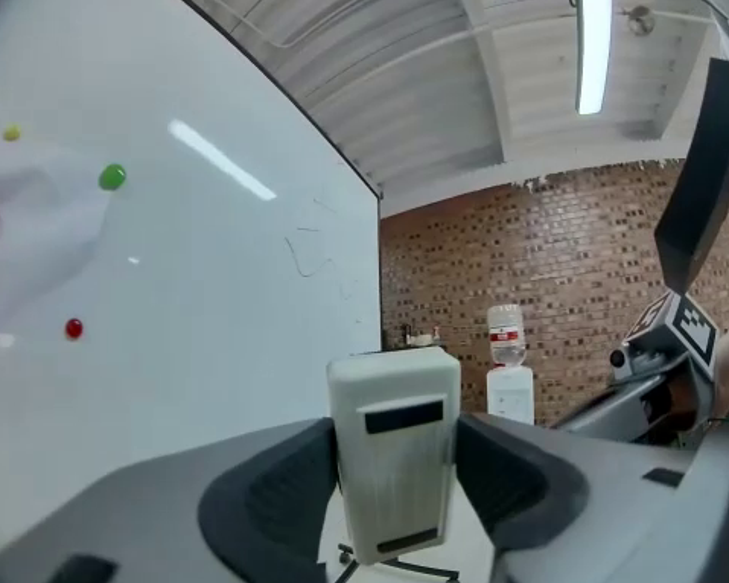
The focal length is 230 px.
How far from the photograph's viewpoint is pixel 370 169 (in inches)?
96.02

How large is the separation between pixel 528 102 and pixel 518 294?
1654 mm

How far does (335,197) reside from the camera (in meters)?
0.69

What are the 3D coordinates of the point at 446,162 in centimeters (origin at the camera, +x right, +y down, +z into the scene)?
(86.0, -142.6, 221.2)

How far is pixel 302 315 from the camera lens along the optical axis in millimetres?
528

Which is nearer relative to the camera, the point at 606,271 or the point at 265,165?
the point at 265,165

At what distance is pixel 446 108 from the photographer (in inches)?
61.43

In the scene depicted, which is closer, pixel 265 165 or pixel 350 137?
pixel 265 165

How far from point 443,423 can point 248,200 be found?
486mm

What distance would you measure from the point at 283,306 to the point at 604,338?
7.075 feet

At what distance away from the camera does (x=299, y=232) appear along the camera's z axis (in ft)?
1.78

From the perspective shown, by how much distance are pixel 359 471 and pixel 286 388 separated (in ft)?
1.34

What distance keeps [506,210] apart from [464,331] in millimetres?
1175

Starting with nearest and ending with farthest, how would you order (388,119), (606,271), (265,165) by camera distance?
(265,165)
(606,271)
(388,119)

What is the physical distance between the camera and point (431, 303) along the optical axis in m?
2.09

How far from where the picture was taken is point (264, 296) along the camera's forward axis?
440mm

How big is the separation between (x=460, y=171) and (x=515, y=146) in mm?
622

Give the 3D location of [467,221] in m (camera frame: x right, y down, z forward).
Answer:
(0.970, -0.679, 1.996)

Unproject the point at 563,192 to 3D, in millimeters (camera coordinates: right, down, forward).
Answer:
(1727, -907, 1492)

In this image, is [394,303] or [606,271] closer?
[606,271]

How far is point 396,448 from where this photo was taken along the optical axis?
9.3 centimetres

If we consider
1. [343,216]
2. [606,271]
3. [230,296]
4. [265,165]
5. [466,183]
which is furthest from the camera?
[466,183]

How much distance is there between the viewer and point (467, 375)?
5.868ft
